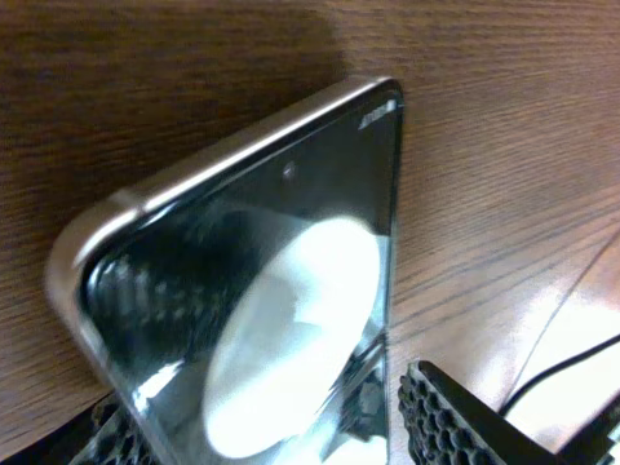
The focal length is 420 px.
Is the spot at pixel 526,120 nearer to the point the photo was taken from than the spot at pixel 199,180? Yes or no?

no

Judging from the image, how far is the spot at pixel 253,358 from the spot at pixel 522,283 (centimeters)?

15.5

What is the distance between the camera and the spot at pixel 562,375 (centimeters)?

31.5

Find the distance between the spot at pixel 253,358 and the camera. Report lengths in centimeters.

8.9

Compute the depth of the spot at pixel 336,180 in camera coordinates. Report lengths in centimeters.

8.7

